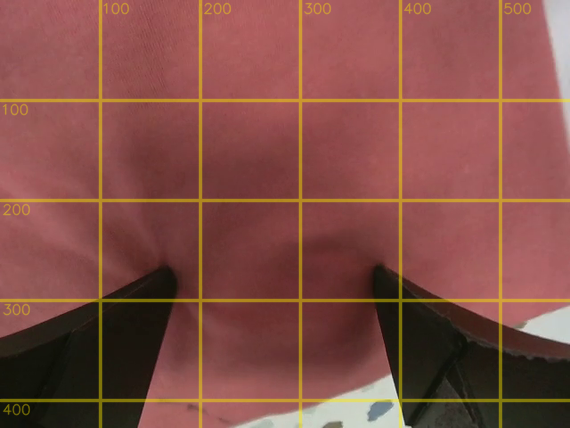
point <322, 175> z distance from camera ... 5.2 inches
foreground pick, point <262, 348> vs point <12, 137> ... Point <12, 137>
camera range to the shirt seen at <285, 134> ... 4.9 inches
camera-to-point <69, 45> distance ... 4.3 inches
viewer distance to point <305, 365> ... 6.3 inches
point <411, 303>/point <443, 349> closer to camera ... Point <443, 349>
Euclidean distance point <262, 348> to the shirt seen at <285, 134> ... 3.7 inches
